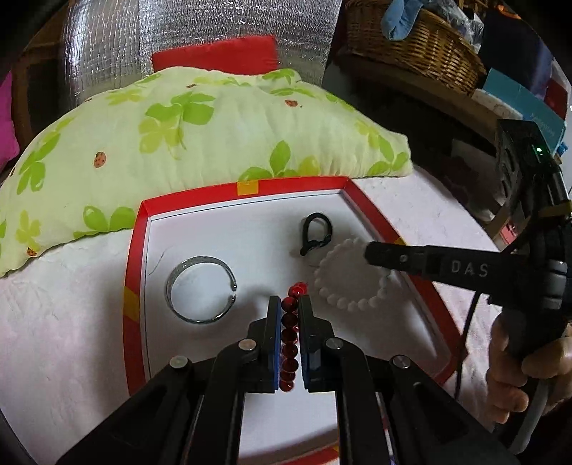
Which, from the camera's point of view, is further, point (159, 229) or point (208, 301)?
point (159, 229)

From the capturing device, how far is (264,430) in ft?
0.365

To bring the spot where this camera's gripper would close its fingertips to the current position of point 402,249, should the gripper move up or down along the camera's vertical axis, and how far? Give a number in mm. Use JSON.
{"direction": "up", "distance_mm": 32}

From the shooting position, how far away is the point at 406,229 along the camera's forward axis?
11.26 inches

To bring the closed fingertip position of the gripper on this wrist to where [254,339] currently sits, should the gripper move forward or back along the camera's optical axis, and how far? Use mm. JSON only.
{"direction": "back", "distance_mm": 44}

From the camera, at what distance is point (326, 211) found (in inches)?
10.52

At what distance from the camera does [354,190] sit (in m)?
0.277

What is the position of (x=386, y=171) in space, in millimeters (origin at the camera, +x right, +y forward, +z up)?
(183, 354, 135)

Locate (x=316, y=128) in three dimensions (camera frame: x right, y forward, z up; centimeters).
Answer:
(4.2, 26.8, 15.9)

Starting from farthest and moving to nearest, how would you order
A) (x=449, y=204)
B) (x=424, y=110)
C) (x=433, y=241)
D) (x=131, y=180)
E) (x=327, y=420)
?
1. (x=424, y=110)
2. (x=449, y=204)
3. (x=433, y=241)
4. (x=131, y=180)
5. (x=327, y=420)

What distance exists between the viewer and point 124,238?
20.6 centimetres

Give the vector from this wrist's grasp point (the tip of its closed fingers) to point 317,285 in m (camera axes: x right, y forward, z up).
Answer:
(0.029, 0.063, -0.002)

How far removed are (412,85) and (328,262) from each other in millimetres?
589

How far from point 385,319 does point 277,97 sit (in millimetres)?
305

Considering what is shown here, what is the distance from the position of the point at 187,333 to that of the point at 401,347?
0.184 m

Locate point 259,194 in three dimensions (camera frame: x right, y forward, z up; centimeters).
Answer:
(-3.3, 26.0, 6.2)

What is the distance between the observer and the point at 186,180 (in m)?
0.224

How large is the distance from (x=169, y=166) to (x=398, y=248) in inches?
9.40

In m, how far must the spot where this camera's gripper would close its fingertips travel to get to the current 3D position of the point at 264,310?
0.050

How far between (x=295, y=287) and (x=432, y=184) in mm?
493

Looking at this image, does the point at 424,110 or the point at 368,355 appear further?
the point at 424,110

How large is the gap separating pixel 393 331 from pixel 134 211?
0.296m

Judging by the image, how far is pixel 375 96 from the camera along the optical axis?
0.776 meters

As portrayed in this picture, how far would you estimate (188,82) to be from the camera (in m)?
0.279

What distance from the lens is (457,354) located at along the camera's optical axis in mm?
143

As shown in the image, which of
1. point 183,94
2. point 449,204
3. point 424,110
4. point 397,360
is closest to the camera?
point 397,360
